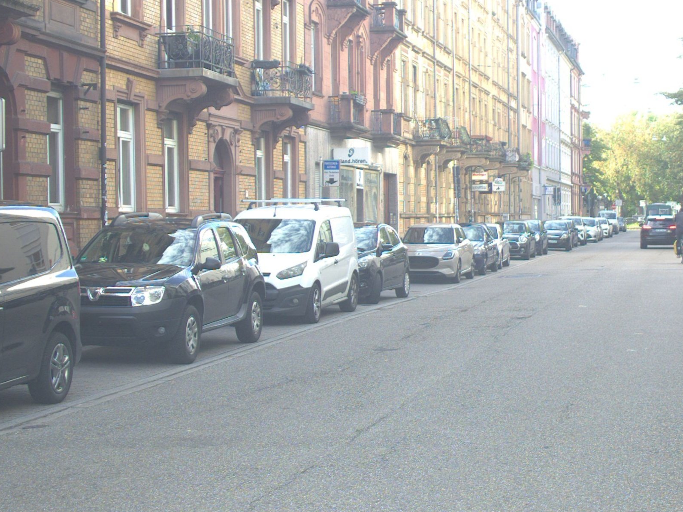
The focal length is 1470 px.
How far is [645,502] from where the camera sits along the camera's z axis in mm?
8213

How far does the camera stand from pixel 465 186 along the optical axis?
66383mm

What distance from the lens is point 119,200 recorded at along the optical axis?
2663 centimetres

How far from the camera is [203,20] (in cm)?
3137

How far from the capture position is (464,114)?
66.1m

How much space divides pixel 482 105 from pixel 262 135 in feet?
122

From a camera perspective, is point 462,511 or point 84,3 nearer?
point 462,511

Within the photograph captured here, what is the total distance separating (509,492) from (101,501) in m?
2.37

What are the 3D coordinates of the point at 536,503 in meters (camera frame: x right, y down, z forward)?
(1.10, 1.38, 8.27)

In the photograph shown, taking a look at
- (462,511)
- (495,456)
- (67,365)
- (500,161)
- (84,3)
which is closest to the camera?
(462,511)

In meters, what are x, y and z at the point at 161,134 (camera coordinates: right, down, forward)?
(-3.52, -2.36, 28.85)

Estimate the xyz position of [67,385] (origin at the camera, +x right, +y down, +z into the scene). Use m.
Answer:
(-2.46, 1.16, 13.23)

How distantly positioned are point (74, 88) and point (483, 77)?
4747cm

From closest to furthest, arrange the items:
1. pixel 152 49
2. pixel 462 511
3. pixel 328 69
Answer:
1. pixel 462 511
2. pixel 152 49
3. pixel 328 69

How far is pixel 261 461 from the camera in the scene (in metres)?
9.65

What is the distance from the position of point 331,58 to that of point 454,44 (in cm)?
2109

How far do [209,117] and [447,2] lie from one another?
32284mm

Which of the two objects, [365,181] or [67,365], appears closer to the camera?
[67,365]

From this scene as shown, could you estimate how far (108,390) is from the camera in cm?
1436

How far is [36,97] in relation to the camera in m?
23.3

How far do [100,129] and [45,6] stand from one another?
2.82 meters

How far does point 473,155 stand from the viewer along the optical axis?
63.4m

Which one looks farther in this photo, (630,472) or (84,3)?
(84,3)
